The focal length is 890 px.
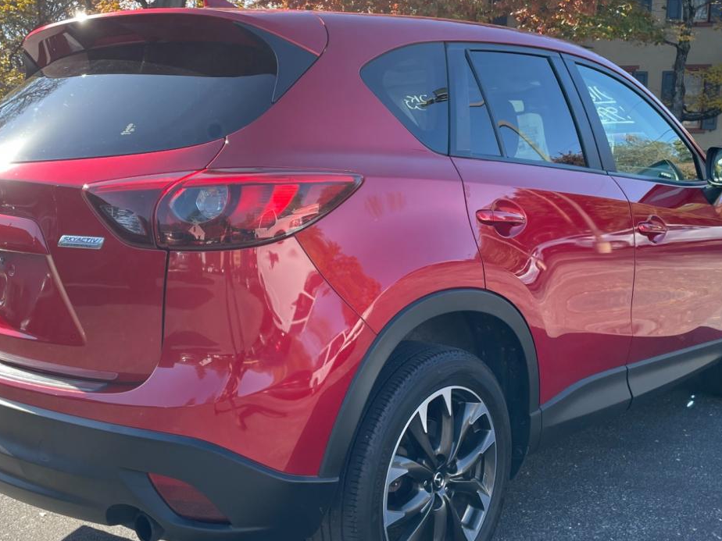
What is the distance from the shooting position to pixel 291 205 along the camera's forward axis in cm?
226

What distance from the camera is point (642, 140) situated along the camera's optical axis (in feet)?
13.0

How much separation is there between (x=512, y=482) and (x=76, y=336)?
2165 millimetres

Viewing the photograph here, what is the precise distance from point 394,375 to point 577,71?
1748mm

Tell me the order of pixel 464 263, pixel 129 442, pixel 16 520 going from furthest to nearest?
pixel 16 520, pixel 464 263, pixel 129 442

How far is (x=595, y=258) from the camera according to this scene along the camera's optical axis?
3.37 m

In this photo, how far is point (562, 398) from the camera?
328cm

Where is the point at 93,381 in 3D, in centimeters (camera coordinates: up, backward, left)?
(-29, -233, 71)

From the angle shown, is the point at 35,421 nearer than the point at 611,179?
Yes

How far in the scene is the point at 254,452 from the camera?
7.41ft

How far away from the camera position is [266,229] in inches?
87.7

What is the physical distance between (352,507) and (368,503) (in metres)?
0.05

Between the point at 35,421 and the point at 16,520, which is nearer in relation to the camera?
the point at 35,421

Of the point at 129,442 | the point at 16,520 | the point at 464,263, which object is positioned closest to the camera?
the point at 129,442

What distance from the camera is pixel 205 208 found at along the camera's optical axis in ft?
7.23

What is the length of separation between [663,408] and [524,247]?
2393mm

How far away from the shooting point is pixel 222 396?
87.0 inches

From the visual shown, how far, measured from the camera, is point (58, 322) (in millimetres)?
2389

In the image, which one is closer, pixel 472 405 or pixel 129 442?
pixel 129 442

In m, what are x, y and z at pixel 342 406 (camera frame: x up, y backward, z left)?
(-0.37, -2.38, 0.05)

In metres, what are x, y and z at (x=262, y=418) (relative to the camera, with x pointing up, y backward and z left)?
(-0.38, -2.25, 0.25)

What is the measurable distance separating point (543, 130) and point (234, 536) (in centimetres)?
193

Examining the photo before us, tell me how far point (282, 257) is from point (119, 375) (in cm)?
53
